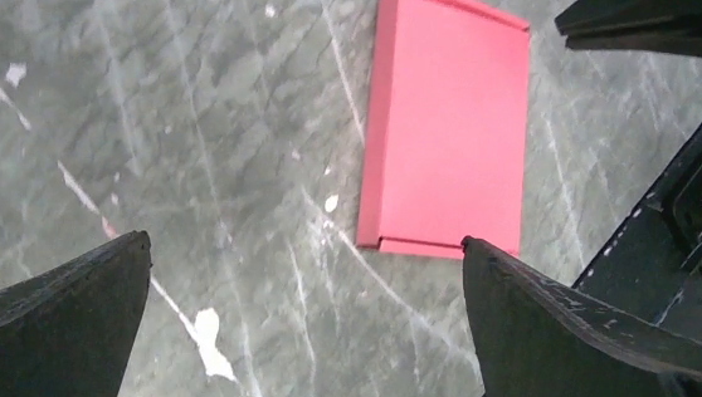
Input: What depth does the camera see the surface at (445, 363) at, in centimetres?
Output: The range from the camera to the surface at (445, 363) is 28.4 cm.
Input: Can you measure the surface at (339, 250) to the surface at (568, 0), in centimetres?
Output: The real-world distance between the surface at (339, 250) and the surface at (568, 0) is approximately 22.3 cm.
Input: Which of these is closer to the viewer: the surface at (370, 49) or the surface at (531, 8)?
Output: The nearer to the camera, of the surface at (370, 49) and the surface at (531, 8), is the surface at (370, 49).
Input: Of the surface at (419, 73) and the surface at (568, 0), which lies nearer to the camera?
Output: Of the surface at (419, 73) and the surface at (568, 0), the lower depth value goes to the surface at (419, 73).
Input: Find out if the surface at (339, 250) is farther than 40 cm from the camera
Answer yes or no.
Output: No
Input: Please compute the straight-line distance between the surface at (531, 8) and the surface at (419, 73). Use centimetres.
Output: The direct distance between the surface at (531, 8) and the surface at (419, 73) works out to 11.9 cm.
Input: Estimate how far from the lens the surface at (438, 146) is. Use centimetres.
Output: Looking through the camera, the surface at (438, 146) is about 26.0 cm away.
